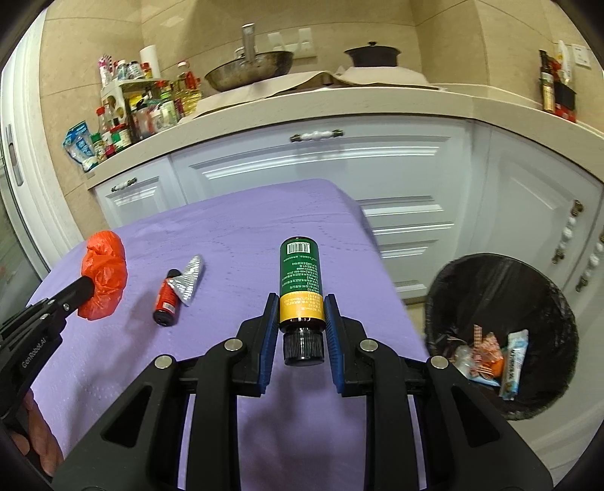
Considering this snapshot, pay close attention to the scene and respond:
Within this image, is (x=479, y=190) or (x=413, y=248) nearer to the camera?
(x=479, y=190)

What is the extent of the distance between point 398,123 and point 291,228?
377 mm

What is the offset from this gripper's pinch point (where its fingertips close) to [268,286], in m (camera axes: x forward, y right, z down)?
(0.092, -0.035, 0.005)

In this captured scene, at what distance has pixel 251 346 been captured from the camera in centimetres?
7.8

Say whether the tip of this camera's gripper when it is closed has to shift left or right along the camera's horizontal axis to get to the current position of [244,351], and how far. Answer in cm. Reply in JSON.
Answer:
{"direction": "left", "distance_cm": 2.2}

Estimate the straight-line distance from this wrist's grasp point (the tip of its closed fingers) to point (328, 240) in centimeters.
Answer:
15.0

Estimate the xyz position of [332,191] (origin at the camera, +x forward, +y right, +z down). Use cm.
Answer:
(39.3, 5.1, -9.0)

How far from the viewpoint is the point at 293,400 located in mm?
129

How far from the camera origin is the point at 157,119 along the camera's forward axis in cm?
58.0

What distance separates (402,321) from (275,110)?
468 mm

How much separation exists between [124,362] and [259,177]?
496 millimetres

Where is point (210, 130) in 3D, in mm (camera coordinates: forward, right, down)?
(472, -217, -267)

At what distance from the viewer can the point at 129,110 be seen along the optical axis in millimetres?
510

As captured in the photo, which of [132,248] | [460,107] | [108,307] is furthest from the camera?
[460,107]

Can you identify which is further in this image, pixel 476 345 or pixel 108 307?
pixel 476 345

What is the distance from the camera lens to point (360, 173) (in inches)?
21.22

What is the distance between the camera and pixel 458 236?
62.5 cm

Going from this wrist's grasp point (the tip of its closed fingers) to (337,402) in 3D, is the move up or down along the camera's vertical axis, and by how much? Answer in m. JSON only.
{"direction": "down", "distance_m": 0.066}

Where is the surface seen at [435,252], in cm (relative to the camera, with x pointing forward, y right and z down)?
(66.6, 42.7, 2.8)

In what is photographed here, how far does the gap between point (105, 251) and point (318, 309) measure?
0.621 ft

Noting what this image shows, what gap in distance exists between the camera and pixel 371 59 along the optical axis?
55.4 centimetres

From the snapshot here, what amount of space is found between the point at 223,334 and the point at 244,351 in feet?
0.41

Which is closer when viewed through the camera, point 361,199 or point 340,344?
point 340,344

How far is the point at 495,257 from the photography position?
28.8 cm

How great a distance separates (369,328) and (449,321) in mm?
275

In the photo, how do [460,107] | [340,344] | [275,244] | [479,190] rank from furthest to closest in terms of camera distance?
[479,190] > [460,107] > [275,244] > [340,344]

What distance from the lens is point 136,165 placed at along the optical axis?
0.53m
